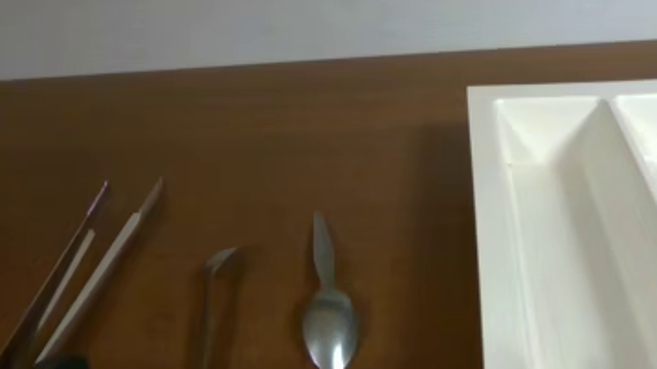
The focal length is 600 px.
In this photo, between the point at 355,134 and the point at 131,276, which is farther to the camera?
the point at 355,134

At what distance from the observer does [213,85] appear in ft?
1.931

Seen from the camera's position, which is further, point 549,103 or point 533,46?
point 533,46

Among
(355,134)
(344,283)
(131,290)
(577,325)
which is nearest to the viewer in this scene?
(577,325)

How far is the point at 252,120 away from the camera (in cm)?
51.9

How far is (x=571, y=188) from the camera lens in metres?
0.381

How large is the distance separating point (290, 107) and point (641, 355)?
349 millimetres

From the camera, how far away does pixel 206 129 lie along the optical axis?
0.517 metres

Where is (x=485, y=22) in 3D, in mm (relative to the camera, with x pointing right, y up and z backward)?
(152, 157, -563)

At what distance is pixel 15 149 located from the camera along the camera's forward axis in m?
0.533

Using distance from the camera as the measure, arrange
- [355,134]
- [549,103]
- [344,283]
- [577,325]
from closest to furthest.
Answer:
1. [577,325]
2. [344,283]
3. [549,103]
4. [355,134]

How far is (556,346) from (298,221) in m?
0.180

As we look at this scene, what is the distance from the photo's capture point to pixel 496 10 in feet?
1.820

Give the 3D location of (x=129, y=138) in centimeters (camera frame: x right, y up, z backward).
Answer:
(-16.7, 3.9, -52.1)

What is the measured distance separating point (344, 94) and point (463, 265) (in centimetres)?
24.5

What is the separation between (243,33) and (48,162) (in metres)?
0.218

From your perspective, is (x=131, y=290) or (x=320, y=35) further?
(x=320, y=35)

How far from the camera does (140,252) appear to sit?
1.282 ft

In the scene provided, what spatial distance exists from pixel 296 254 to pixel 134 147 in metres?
0.211

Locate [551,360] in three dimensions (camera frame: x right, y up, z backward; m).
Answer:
(0.106, -0.084, -0.276)

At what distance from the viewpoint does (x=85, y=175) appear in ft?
1.577

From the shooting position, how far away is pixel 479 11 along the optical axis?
0.558 metres

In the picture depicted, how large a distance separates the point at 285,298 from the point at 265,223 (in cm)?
7.4
